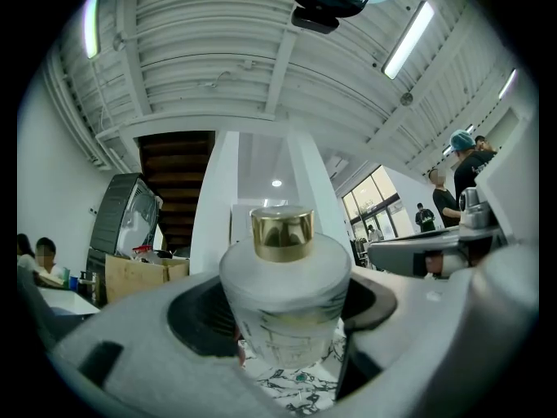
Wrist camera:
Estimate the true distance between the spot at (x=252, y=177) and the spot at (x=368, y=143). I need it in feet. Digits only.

16.9

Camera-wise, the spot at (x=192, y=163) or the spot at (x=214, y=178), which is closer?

spot at (x=214, y=178)

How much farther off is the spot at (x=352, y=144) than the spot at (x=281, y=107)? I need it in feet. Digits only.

1.2

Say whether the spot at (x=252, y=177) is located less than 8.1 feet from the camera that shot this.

No

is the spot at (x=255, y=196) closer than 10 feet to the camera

No

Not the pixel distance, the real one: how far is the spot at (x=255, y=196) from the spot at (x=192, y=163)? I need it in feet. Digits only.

17.5

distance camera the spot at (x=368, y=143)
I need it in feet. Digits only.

6.0

